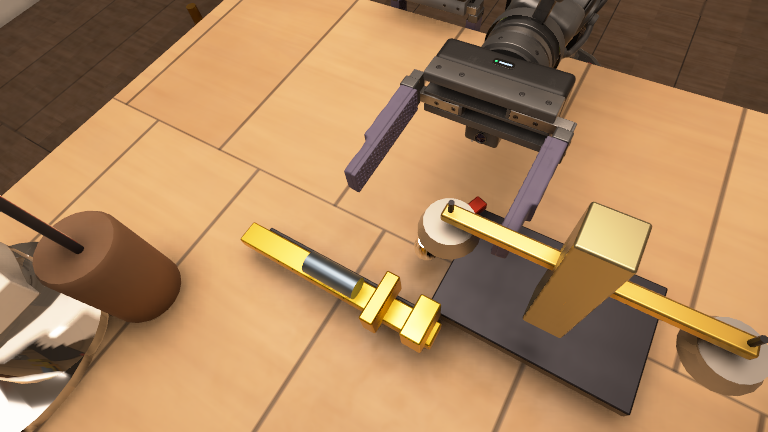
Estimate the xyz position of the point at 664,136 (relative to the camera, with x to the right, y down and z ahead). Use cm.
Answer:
(32.3, -9.2, 48.4)

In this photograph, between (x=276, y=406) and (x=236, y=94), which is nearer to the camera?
(x=276, y=406)

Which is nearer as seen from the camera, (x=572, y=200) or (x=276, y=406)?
(x=276, y=406)

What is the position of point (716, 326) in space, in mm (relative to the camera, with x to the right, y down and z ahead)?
(175, 58, 221)

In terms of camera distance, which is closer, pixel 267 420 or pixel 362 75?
pixel 267 420

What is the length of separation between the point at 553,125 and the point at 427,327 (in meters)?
0.187

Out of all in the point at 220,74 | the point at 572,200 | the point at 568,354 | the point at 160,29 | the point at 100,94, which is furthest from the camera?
the point at 160,29

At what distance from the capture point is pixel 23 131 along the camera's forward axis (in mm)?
1788

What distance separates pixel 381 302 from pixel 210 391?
18.5 centimetres

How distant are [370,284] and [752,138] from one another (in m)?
0.459

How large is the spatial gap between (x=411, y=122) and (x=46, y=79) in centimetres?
219.6

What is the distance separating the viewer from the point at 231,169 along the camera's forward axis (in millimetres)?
518

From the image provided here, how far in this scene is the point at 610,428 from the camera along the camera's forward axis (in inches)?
13.67

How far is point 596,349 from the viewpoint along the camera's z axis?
355 mm

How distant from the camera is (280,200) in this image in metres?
0.489

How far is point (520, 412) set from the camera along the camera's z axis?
35.9 cm

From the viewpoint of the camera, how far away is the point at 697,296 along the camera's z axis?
0.393 meters

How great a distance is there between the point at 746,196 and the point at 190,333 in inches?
23.16

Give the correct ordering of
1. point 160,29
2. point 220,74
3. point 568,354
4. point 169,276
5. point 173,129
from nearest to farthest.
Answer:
point 568,354, point 169,276, point 173,129, point 220,74, point 160,29

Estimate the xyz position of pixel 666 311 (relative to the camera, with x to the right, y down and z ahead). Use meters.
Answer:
(0.153, 0.052, 0.227)

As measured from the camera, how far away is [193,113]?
57.2 cm

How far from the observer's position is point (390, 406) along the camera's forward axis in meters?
0.371

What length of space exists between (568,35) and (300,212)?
318 millimetres
